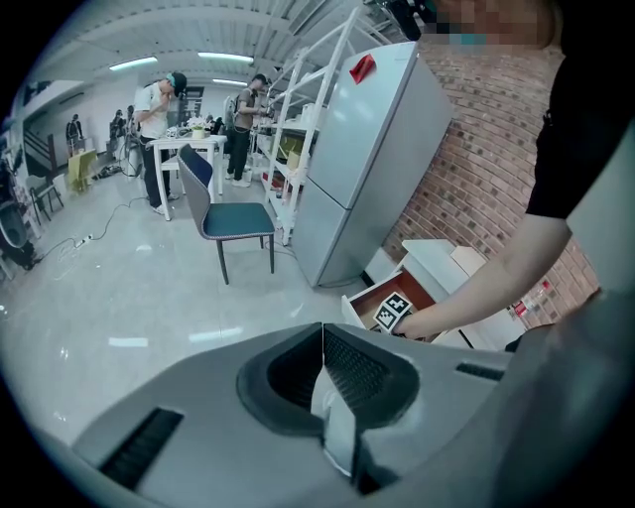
The z-distance from the camera to the spot at (384,273) is 46.7 inches.
Of the pair the spot at (419,329) and the spot at (346,236), the one farther out is the spot at (346,236).
Checking the spot at (395,280) against the spot at (229,329), the one with less depth is the spot at (395,280).
The z-distance from the camera to the spot at (401,316) is 13.6 inches.
distance from the spot at (419,329) to the spot at (401,316) is roughly 2.3 inches
The vector from the spot at (384,273) to the spot at (229,329) has a length of 46.7 inches.
